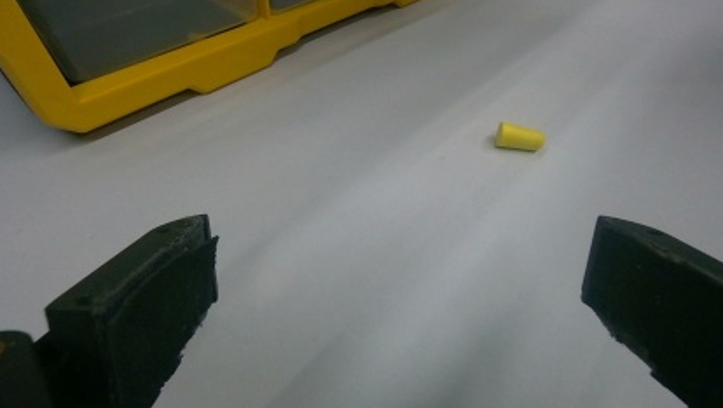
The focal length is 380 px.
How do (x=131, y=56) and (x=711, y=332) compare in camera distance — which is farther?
(x=131, y=56)

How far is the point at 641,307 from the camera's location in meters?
0.066

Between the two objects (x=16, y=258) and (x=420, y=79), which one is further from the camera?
(x=420, y=79)

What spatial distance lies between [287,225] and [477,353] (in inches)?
3.68

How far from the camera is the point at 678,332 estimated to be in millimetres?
60

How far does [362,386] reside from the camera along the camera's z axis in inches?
5.00

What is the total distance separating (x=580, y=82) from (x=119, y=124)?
29.2 cm

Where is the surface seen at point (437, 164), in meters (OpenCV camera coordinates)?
(0.040, -0.021, 0.199)

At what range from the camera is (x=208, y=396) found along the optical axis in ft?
0.405

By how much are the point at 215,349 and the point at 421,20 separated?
0.289 meters

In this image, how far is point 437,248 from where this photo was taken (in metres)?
0.164

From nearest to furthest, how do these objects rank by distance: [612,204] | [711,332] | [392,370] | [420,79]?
1. [711,332]
2. [392,370]
3. [612,204]
4. [420,79]

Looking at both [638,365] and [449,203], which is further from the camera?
[449,203]

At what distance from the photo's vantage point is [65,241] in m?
0.161

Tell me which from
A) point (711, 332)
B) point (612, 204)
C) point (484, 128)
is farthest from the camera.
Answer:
point (484, 128)

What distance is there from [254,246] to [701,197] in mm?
221

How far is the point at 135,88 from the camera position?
200 mm

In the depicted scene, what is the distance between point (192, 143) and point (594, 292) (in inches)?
7.66

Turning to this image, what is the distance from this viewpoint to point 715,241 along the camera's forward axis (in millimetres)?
171

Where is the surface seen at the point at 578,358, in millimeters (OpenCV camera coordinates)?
(78, 56, 135)

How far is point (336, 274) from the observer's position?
0.155 meters

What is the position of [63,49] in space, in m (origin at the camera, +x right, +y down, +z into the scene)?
(-0.139, -0.072, 0.177)

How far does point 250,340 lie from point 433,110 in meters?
0.165
